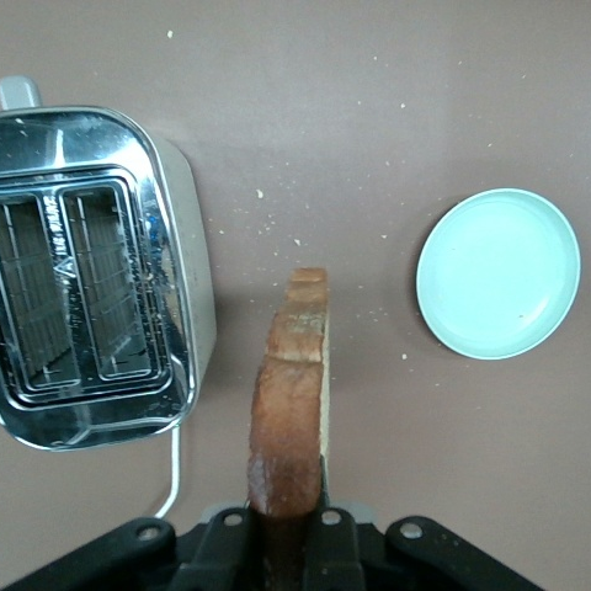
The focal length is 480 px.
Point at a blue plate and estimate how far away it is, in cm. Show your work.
Location: (500, 261)
Edge pixels: (436, 335), (560, 212)
Size in the image = √((560 − 436)² + (335 − 212)²) = 175 px
Real size ≈ 19.9 cm
Distance from the camera = focal length × real size / size in the image = 480 × 19.9 / 175 = 54.6 cm
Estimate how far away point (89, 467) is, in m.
0.551
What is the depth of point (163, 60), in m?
0.476
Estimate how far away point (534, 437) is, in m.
0.622
